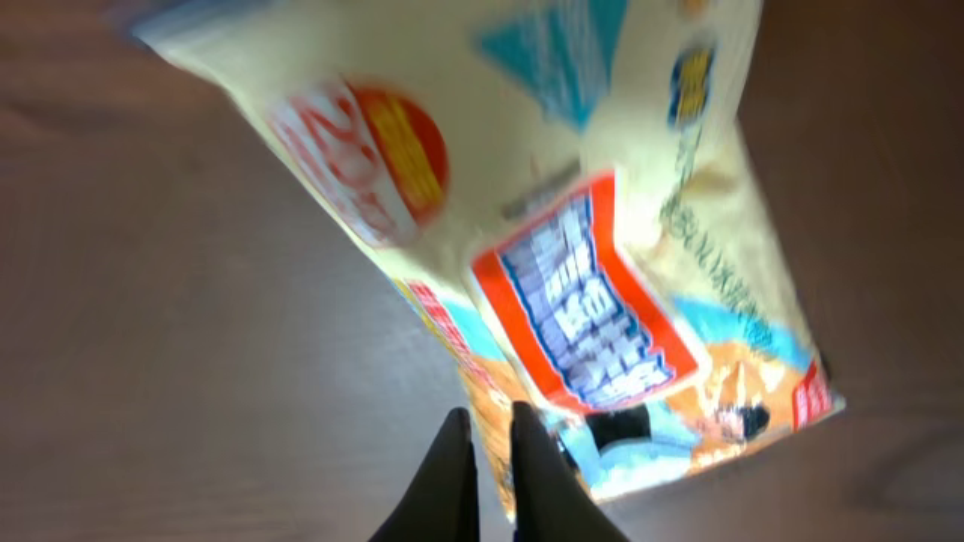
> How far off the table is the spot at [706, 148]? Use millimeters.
About 0 millimetres.
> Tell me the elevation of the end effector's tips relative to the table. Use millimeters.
About 88 millimetres.
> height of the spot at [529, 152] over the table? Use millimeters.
About 15 millimetres.
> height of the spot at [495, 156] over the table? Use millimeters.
About 16 millimetres.
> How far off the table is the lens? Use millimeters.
About 164 millimetres.
